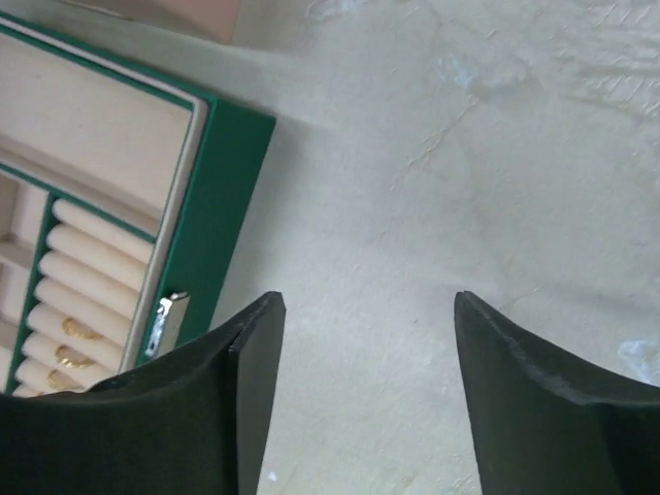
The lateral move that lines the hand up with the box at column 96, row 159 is 14.4 cm to the left.
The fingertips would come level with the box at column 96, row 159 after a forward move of 10.4 cm.
